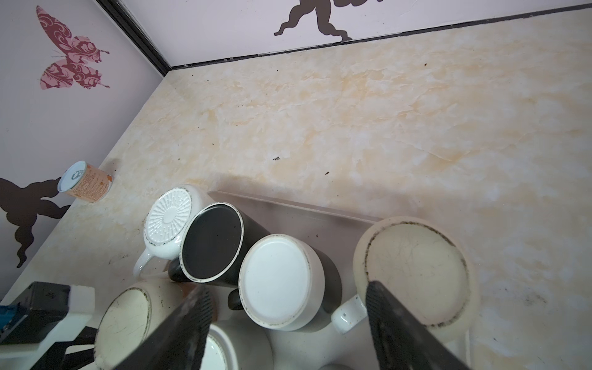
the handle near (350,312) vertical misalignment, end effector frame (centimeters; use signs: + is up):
-9.5
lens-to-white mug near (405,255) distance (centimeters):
15.7
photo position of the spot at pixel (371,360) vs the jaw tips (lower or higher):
lower
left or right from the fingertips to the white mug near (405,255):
right
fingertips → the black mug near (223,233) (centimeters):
14.4
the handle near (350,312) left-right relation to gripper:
right
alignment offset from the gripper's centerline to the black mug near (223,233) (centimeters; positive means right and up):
(-6.6, -6.3)
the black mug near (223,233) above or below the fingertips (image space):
above
